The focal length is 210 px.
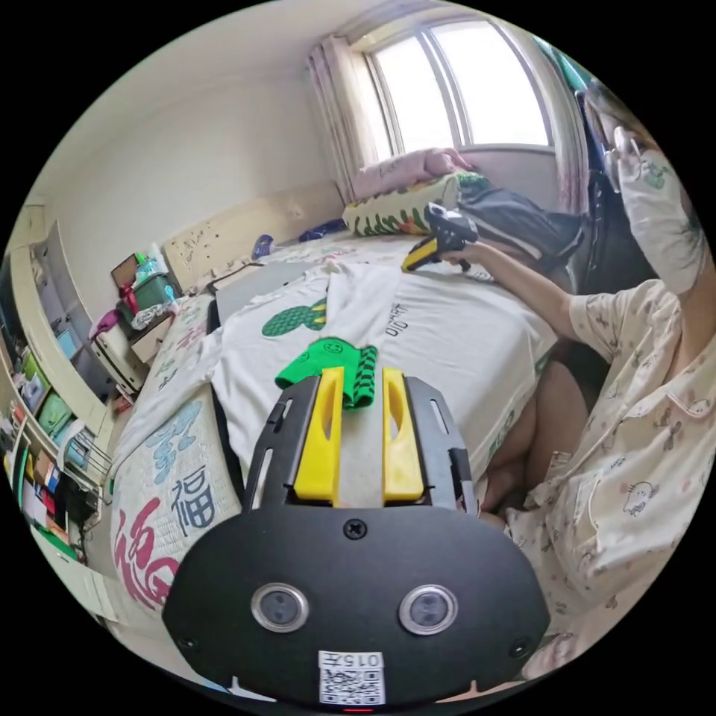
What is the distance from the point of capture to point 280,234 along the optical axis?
2.231m

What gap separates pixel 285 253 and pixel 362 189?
0.924 metres

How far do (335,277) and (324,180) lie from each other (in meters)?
2.796

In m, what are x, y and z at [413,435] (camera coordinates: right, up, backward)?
(0.021, -0.028, -0.080)

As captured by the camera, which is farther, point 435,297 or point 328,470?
point 435,297

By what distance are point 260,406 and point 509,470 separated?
76.7cm

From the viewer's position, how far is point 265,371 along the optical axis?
377 mm

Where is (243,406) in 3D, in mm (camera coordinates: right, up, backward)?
(-199, -69, -316)

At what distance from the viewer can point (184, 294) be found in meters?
1.713

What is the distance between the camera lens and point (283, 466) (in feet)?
0.220

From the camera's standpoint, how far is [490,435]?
0.273 m

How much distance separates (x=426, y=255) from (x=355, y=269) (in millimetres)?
243

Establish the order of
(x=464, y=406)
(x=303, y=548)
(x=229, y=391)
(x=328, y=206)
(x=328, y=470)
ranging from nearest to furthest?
(x=303, y=548)
(x=328, y=470)
(x=464, y=406)
(x=229, y=391)
(x=328, y=206)

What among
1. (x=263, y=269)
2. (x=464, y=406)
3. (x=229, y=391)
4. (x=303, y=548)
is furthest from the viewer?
(x=263, y=269)

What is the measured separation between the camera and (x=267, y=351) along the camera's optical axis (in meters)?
0.431

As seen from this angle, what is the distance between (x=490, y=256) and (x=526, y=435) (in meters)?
0.533

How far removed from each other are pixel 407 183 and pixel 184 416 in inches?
64.74

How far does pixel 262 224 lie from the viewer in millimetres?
2061

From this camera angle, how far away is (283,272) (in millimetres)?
1043

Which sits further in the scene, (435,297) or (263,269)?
(263,269)

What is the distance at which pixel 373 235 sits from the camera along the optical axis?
143.6cm

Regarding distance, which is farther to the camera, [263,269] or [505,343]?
[263,269]

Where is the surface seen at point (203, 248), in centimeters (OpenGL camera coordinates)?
(-182.9, 134.6, -176.9)
